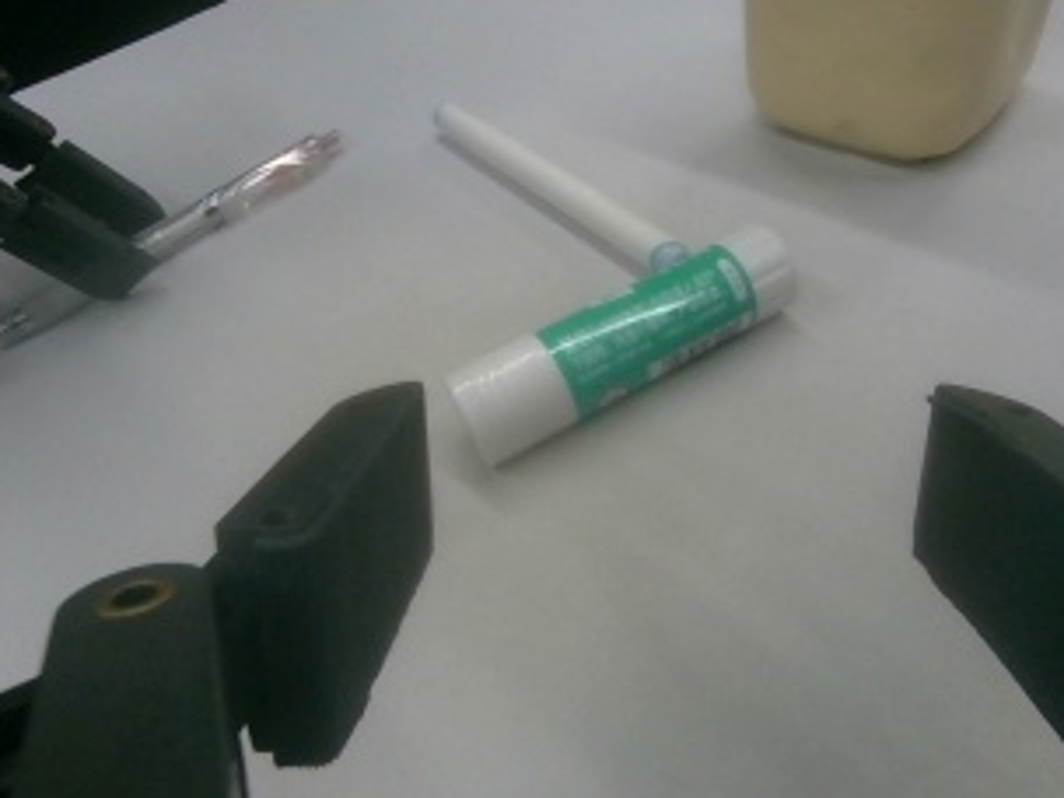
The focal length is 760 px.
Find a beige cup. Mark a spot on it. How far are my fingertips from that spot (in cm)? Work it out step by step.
Where the fingertips would meet: pixel (664, 422), depth ≈ 11.2 cm
Beige cup: pixel (890, 40), depth ≈ 22.5 cm
Ahead = object depth − fingertip depth = 22.5 − 11.2 = 11.3 cm
Right of the fingertips ≈ 7.6 cm
Down from the fingertips ≈ -10.7 cm
Distance = √(ahead² + right² + down²) = √(11.3² + 7.6² + (-10.7)²) = 17.3 cm
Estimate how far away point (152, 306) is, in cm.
26.8
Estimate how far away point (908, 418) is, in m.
0.190
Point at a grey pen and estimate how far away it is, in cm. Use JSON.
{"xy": [299, 162], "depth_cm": 31.4}
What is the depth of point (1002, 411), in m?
0.089
